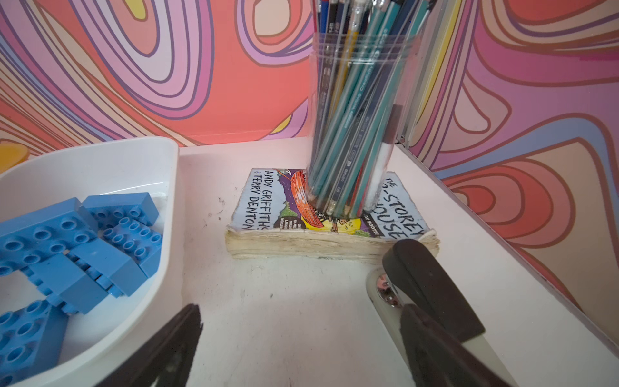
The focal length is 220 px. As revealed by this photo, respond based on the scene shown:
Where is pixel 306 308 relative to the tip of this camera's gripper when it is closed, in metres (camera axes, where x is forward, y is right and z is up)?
(0.089, 0.009, -0.041)

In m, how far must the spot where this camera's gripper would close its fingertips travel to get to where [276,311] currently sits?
0.099

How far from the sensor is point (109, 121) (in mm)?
386

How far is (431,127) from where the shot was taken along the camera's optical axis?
1.338 feet

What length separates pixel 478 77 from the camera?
1.016 ft

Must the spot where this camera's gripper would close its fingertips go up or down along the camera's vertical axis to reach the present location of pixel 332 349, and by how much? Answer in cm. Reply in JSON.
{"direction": "down", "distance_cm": 5.9}

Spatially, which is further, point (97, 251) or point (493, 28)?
point (493, 28)

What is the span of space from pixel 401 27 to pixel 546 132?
0.783 feet

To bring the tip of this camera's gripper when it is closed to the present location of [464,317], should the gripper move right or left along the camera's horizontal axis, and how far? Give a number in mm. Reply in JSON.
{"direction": "right", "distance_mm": 100}

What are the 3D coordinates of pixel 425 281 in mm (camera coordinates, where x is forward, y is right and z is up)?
(139, 83, -54)

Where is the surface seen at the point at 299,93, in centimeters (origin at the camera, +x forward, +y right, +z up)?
(41.2, 0.5, 17.7)

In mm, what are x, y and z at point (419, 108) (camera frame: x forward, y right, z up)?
(433, 246, 158)

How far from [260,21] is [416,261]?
0.381 meters

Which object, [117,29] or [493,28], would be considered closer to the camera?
[493,28]

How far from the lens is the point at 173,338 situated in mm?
74

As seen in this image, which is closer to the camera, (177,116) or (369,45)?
(369,45)

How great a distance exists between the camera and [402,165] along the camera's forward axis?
0.347 metres

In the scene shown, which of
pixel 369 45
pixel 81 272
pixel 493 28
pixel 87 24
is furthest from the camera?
pixel 87 24

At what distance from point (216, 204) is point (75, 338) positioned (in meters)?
0.160

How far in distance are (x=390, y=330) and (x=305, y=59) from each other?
0.389m

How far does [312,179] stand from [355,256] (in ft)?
0.280

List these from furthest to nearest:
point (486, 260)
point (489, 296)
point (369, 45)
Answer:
point (486, 260), point (489, 296), point (369, 45)

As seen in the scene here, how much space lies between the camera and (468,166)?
1.114 ft

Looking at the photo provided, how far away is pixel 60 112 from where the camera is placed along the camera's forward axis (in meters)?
0.365

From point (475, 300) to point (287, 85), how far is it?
15.23 inches

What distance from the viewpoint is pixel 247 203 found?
9.42 inches

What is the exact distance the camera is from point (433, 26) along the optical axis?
1.238ft
